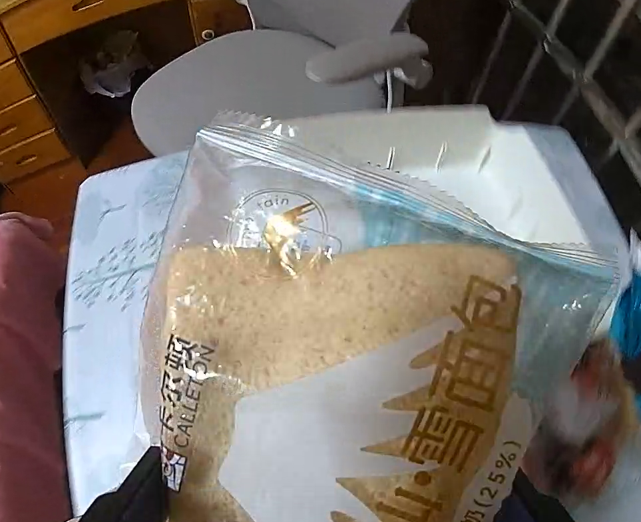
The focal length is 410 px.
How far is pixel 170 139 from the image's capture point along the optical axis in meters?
0.74

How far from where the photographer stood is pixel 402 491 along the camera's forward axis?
0.07 meters

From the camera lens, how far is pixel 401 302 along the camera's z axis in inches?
3.24

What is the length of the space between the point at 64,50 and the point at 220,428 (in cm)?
153.6

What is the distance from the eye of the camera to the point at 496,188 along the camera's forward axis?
0.43 metres

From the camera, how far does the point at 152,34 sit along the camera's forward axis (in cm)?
129.7

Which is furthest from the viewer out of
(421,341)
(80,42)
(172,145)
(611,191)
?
(80,42)

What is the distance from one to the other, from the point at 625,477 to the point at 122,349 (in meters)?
0.53

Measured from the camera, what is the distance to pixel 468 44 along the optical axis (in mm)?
809

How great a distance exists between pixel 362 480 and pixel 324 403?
0.02 m

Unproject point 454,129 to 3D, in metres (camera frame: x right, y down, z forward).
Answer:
(0.138, -0.142, 0.402)

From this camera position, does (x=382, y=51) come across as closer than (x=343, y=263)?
No

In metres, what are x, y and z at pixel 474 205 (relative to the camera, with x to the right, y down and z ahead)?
(0.168, -0.066, 0.429)

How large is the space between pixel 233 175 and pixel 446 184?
38.2cm

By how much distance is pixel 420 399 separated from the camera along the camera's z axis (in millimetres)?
77

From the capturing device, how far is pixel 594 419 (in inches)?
10.47

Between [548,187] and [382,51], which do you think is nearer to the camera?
[548,187]

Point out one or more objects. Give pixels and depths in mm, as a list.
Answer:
- bagged bread (325, 398): 81 mm
